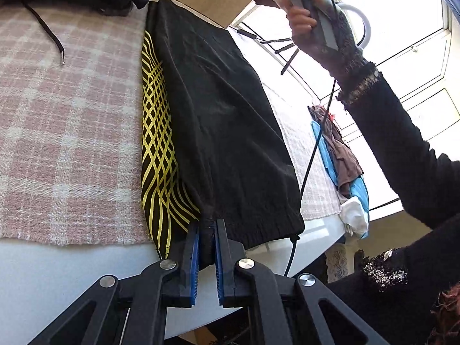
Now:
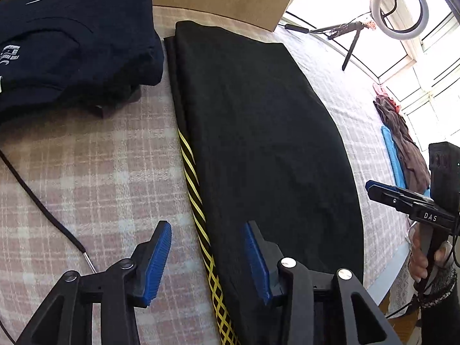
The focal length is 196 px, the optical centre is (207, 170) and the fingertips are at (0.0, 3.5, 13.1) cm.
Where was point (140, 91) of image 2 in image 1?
[129, 10]
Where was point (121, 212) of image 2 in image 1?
[88, 65]
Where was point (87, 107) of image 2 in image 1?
[95, 8]
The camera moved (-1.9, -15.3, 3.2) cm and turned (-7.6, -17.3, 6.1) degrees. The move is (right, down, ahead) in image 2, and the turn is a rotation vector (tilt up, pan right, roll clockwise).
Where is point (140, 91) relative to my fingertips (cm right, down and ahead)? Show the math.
Match in image 1: (129, 10)
Lens distortion: too large to triangulate
Depth ~ 18.1 cm
Right of the camera ~ -6.9 cm
Down from the camera ~ -8.2 cm
Offset = (right, down, depth) - fingertips = (-6.9, -8.2, 18.1) - (0.0, 3.5, 13.1) = (-6.9, -11.7, 5.0) cm
Between the fingers? no
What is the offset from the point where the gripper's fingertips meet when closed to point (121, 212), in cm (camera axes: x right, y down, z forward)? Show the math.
Match in image 1: (88, 65)
Lens distortion: too large to triangulate
Depth ~ 14.1 cm
Right of the camera ~ -6.8 cm
Down from the camera ~ 3.3 cm
Offset = (right, down, depth) - fingertips = (-6.8, 3.3, 14.1) - (0.0, 3.5, 13.1) = (-6.8, -0.2, 1.0) cm
Between the fingers? no
